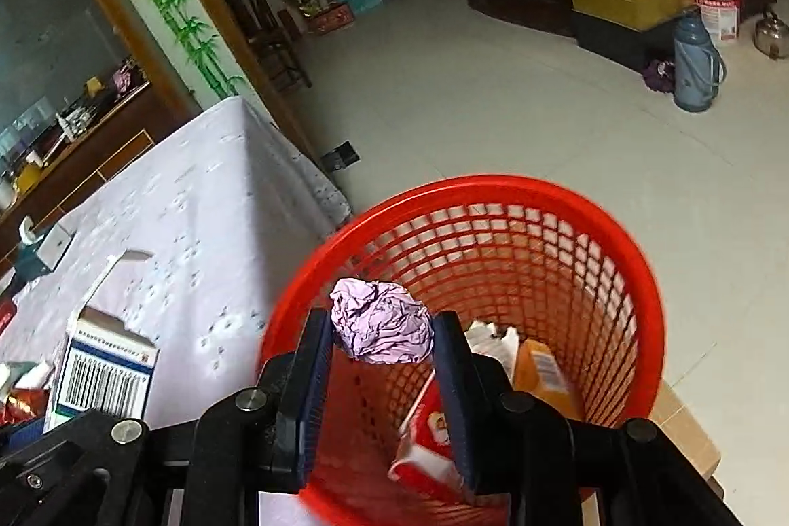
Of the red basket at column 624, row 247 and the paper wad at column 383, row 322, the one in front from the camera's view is the paper wad.
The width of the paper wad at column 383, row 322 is 3 cm.
